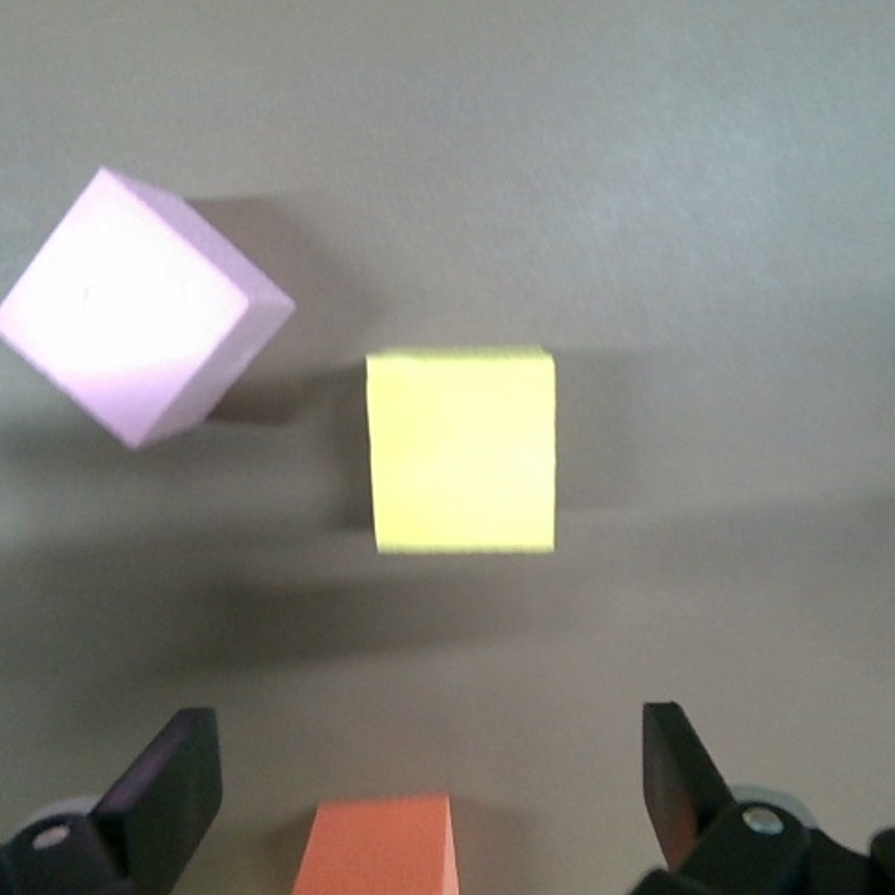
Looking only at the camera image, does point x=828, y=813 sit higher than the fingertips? No
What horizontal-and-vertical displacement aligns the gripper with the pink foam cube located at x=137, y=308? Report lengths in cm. 9.6 cm left, then 9.6 cm up
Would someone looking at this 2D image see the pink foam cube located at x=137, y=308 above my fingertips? Yes
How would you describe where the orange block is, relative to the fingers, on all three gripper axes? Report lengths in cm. 2.6 cm left, then 11.8 cm down, then 11.8 cm forward
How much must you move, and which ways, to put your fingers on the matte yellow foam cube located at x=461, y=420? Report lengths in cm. 0.6 cm right, then 6.1 cm up, then 7.5 cm forward
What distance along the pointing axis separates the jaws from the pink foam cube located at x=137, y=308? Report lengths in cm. Roughly 7.3 cm
